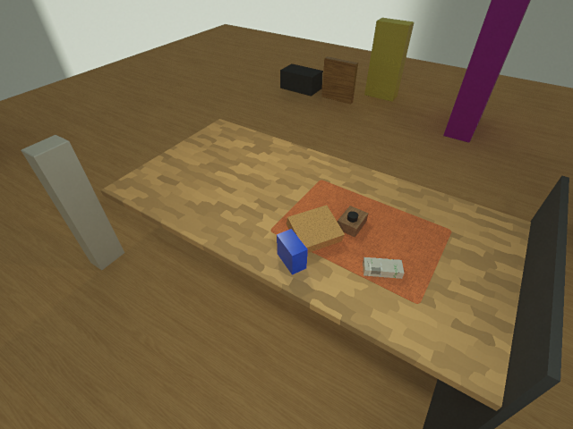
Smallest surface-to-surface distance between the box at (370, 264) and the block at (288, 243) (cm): 16.7
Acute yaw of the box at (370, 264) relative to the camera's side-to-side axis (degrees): 6
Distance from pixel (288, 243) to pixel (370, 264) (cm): 24.6
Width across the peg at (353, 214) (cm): 3.4
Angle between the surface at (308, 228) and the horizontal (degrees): 13
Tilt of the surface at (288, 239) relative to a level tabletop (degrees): 0
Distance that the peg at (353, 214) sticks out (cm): 1.8
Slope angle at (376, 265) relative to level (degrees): 1
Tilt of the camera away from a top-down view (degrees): 47
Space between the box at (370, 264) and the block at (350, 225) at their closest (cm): 10.6
